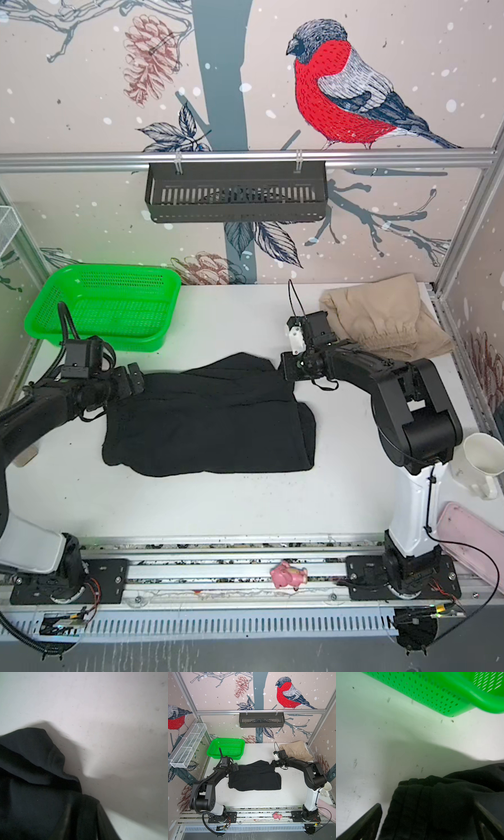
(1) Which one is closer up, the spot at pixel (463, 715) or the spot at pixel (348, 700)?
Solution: The spot at pixel (348, 700)
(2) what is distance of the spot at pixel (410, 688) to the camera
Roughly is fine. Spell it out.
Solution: Thirteen centimetres
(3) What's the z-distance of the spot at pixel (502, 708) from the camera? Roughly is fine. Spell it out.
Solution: Nine centimetres
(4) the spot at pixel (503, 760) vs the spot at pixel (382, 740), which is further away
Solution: The spot at pixel (503, 760)
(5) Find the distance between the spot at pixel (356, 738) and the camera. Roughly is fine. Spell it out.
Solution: Fourteen centimetres
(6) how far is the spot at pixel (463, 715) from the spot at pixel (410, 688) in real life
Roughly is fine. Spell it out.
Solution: Twelve centimetres
